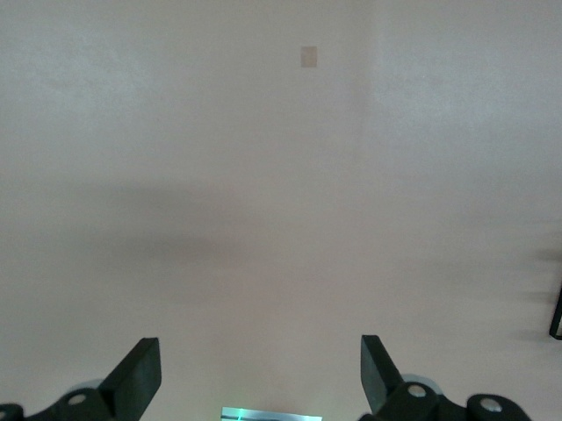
Give me the depth of the surface at (57, 249).
Options: 28.1 cm | 57.7 cm
57.7 cm
Measure the straight-line distance from the surface at (16, 253) to the surface at (289, 60).
Options: 27.2 cm | 56.0 cm
56.0 cm
I'm trying to figure out if the surface at (289, 60) or the surface at (16, 253) is closer to the camera. Which?
Options: the surface at (16, 253) | the surface at (289, 60)
the surface at (289, 60)
Between the surface at (299, 40) and the surface at (57, 249), how far is it?
Options: 52.4 cm | 34.0 cm | 80.5 cm | 123.8 cm
52.4 cm
Is the surface at (231, 89) nearer than 40 cm to the camera or not?
Options: No | Yes
No
Which object, the surface at (381, 270) or the surface at (299, 40), has more distance to the camera?
Options: the surface at (381, 270) | the surface at (299, 40)
the surface at (381, 270)
The surface at (328, 254) and the surface at (381, 270): distance?
Options: 16.2 cm | 5.5 cm | 9.4 cm | 27.9 cm
9.4 cm
From where this photo was taken, how far away is the surface at (328, 254)?
Options: 38.6 cm | 57.1 cm
57.1 cm
